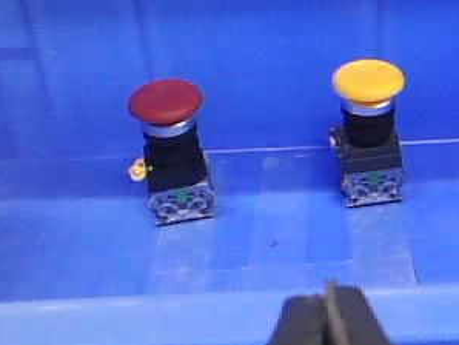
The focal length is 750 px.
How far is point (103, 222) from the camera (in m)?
0.42
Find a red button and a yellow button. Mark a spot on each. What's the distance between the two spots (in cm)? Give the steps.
Red button: at (164, 102), depth: about 38.2 cm
Yellow button: at (368, 80), depth: about 38.8 cm
Offset across the image: about 10.5 cm
Depth offset = 38.8 - 38.2 = 0.6 cm
Distance = sqrt(offset across the image^2 + depth offset^2) = sqrt(10.5^2 + 0.6^2) = 10.5 cm
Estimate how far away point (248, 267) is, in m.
0.39
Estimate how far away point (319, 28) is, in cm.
42.6
